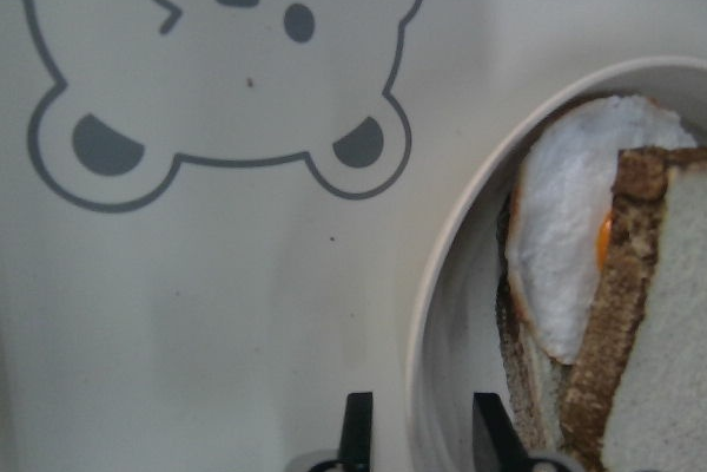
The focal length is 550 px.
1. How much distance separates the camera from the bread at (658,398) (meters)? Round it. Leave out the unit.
0.18
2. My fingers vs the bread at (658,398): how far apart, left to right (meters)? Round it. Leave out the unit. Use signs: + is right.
0.08
